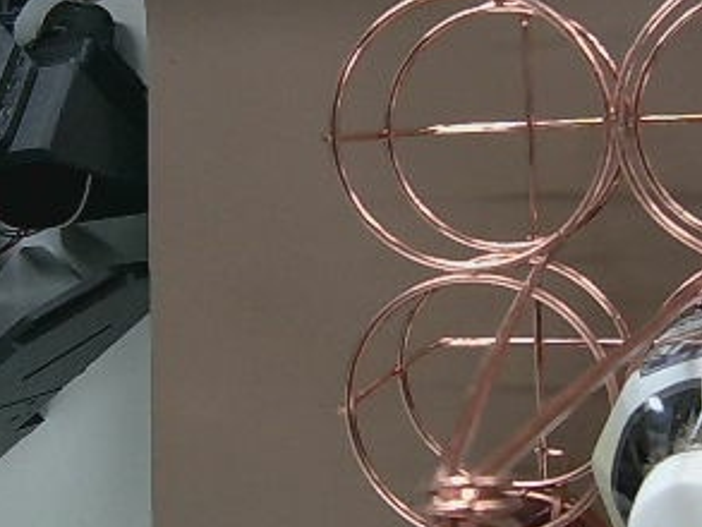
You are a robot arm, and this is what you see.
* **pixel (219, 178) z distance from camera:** 523 mm
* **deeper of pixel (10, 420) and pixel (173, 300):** pixel (10, 420)
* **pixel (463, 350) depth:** 499 mm
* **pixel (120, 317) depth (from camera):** 586 mm
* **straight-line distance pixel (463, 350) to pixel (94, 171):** 196 mm
